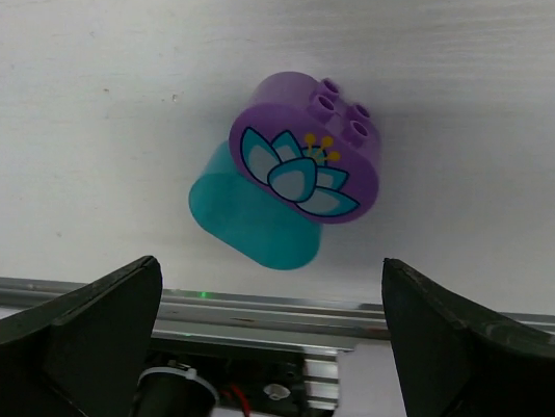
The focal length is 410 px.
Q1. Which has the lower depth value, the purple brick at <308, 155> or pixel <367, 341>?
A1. purple brick at <308, 155>

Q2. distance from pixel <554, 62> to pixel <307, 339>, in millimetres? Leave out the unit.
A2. 212

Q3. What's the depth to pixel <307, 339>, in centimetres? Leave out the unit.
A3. 28.0

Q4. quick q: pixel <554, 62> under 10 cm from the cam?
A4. no

